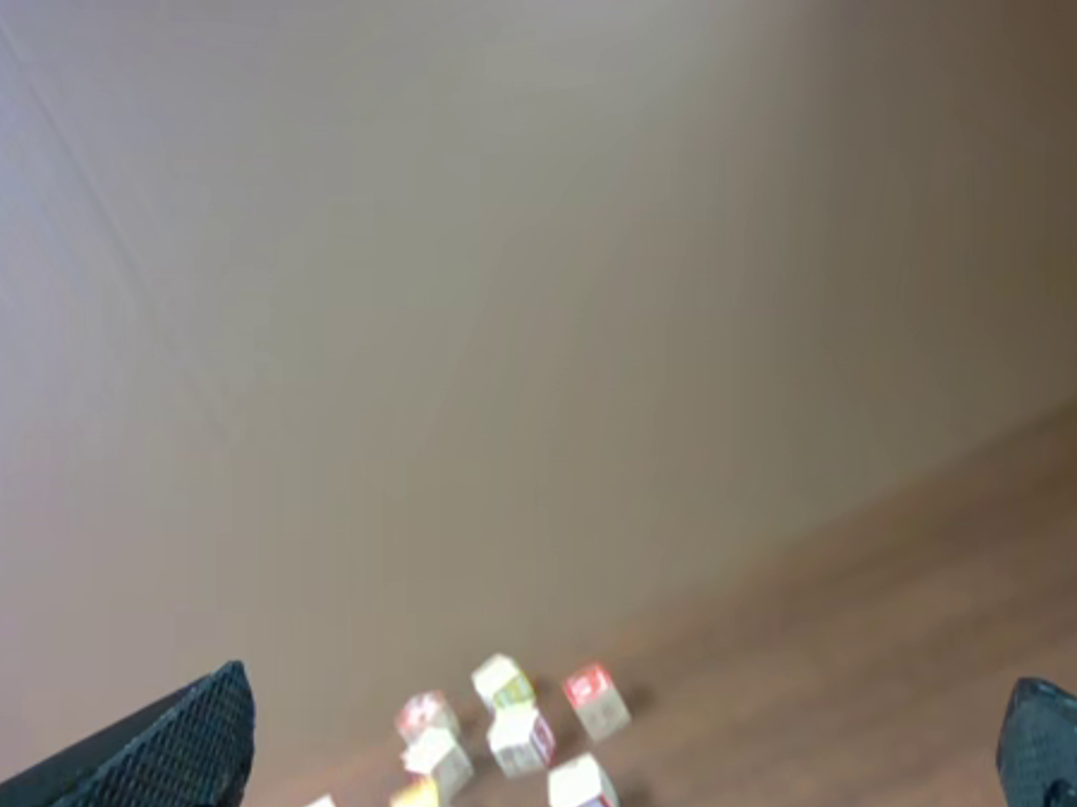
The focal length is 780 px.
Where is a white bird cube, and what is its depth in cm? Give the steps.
Position in the image: (520, 729)
Opposite edges: (510, 708), (531, 769)
Span in pixels = sqrt((531 - 510)^2 + (769 - 708)^2) = 65 px
Physical span: about 4.1 cm
Distance from the camera = focal length * physical span / span in pixels = 780 * 4.1 / 65 = 49.2 cm
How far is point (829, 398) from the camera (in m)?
0.627
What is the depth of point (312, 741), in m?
0.645
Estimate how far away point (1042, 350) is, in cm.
63.6
